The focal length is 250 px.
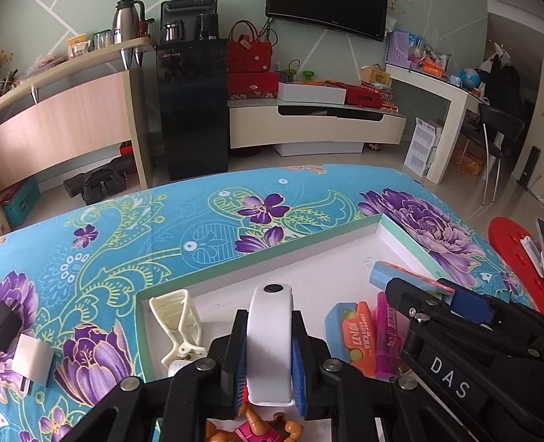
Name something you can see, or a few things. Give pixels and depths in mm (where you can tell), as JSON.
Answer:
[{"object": "toy puppy", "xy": [249, 440], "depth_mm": 103}, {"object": "shallow box", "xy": [302, 257], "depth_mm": 257}, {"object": "black cube", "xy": [3, 326]}, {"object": "white band", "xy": [270, 342]}, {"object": "blue flowered cloth", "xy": [139, 229], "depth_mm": 276}, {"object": "pink lighter", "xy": [388, 338], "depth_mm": 157}]

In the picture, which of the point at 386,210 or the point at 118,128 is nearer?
the point at 386,210

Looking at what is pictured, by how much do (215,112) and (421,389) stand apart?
48.17 inches

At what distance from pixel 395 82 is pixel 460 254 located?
1.98 m

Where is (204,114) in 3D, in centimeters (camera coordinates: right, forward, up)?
(-31.2, 107.4, 51.3)

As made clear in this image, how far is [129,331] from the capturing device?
181 mm

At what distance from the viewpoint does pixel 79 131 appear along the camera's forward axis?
963 millimetres

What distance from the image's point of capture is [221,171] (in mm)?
1271

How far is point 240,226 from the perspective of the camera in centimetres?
29.4

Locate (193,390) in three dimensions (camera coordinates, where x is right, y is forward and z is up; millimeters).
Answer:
(-23, 56, -48)

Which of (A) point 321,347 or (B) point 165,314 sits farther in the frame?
(B) point 165,314

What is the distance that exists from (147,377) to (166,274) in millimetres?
118

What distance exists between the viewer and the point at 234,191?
13.61 inches

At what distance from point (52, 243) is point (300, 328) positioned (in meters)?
0.35

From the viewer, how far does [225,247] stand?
0.27 meters

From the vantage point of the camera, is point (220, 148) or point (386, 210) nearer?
point (386, 210)

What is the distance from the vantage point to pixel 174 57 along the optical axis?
841 mm

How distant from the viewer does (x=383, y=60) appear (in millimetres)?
1577
